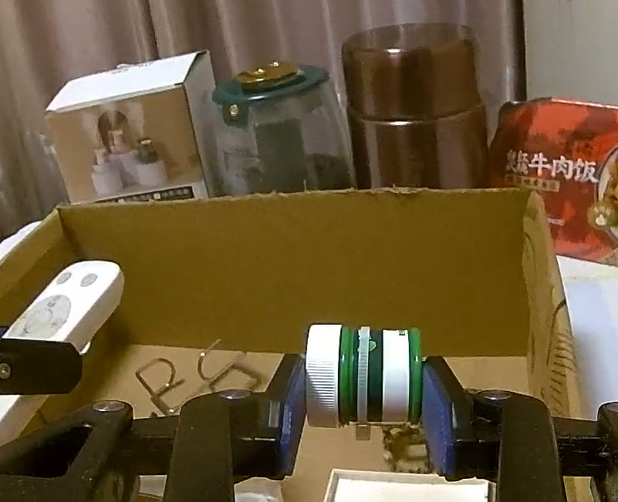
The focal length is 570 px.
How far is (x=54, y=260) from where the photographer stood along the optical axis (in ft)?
1.285

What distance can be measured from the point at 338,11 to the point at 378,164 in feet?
3.081

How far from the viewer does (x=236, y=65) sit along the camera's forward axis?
4.419 ft

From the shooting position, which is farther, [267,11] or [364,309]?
[267,11]

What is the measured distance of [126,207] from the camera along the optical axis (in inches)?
15.12

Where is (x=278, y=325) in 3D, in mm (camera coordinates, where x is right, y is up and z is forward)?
(-22, -53, 405)

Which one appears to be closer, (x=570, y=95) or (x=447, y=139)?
(x=447, y=139)

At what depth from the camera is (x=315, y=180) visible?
1.617 feet

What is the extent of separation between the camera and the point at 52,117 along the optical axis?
0.459 meters

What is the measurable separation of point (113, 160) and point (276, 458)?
1.423ft

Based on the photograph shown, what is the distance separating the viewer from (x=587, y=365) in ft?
1.157

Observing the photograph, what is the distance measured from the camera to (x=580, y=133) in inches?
16.62

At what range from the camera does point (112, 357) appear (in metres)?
0.449

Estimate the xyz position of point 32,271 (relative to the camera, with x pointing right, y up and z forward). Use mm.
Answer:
(-193, -15, 370)

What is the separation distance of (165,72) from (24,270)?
0.707 ft

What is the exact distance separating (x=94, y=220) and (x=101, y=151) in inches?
4.06

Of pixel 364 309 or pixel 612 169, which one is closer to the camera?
pixel 364 309

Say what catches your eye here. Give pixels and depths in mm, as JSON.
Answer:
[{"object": "small white-and-green jar", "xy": [363, 375], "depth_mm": 121}]
